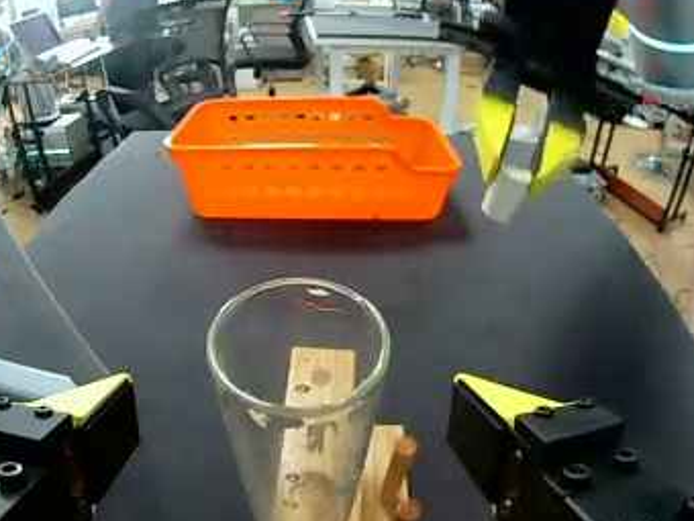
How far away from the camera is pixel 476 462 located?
0.094 metres

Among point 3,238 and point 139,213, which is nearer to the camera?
point 3,238

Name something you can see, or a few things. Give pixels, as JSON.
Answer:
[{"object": "test tube", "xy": [294, 450]}]

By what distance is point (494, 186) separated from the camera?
197 millimetres

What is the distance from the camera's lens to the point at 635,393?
0.277 m

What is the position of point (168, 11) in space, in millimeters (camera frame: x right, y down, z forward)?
(-718, -1031, 1467)

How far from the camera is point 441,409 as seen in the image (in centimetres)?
27.7

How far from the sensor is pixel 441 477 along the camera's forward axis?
0.777 ft

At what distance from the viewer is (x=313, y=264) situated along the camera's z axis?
1.281ft

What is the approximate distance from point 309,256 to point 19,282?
0.860 ft

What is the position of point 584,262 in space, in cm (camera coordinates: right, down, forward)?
(25.1, 0.7, 40.8)

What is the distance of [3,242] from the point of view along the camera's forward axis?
16.2 cm

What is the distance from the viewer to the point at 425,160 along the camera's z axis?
51.8 cm

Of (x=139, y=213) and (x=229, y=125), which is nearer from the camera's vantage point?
(x=139, y=213)

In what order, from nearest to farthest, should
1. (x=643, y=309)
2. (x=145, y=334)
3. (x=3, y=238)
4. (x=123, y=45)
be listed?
(x=3, y=238), (x=145, y=334), (x=643, y=309), (x=123, y=45)

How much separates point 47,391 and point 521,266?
1.360ft

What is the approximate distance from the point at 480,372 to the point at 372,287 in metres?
0.119

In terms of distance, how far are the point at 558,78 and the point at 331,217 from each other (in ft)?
0.892
